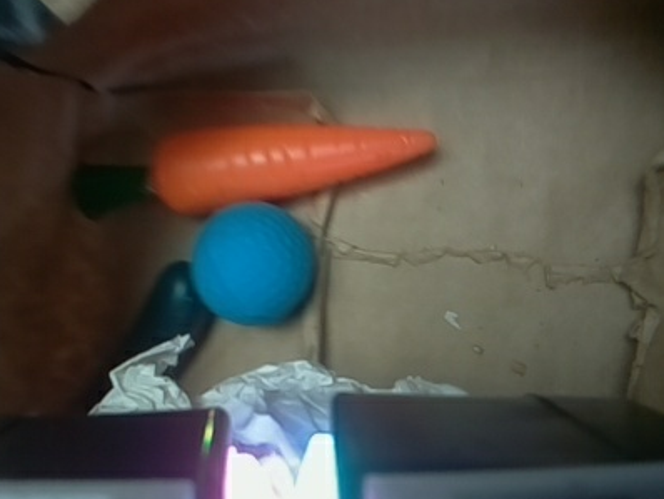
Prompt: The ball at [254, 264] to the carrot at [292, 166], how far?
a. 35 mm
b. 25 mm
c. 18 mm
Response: a.

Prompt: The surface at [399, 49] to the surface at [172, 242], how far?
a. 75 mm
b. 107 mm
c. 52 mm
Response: b.

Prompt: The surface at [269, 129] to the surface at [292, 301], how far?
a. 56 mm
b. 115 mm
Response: a.

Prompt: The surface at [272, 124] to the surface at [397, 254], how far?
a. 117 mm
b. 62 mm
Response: b.

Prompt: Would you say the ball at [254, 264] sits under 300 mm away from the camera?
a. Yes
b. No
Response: a.

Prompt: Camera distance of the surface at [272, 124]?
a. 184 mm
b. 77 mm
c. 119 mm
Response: a.

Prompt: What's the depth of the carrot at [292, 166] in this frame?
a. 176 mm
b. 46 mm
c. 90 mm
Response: a.

